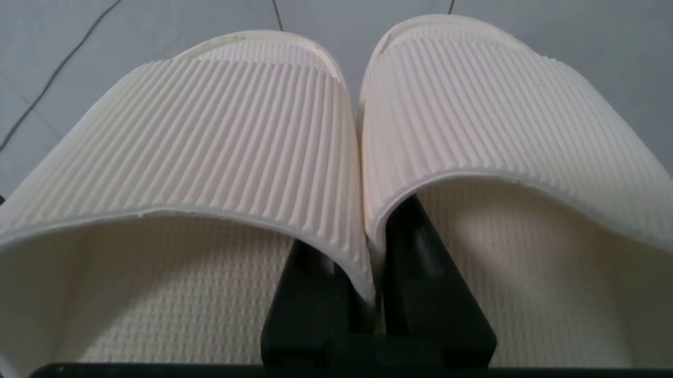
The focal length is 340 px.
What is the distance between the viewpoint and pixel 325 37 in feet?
1.591

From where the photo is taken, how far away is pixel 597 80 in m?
0.347

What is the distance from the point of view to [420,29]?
0.170m

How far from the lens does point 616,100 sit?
0.336 meters

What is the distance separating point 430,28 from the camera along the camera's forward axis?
0.558 feet
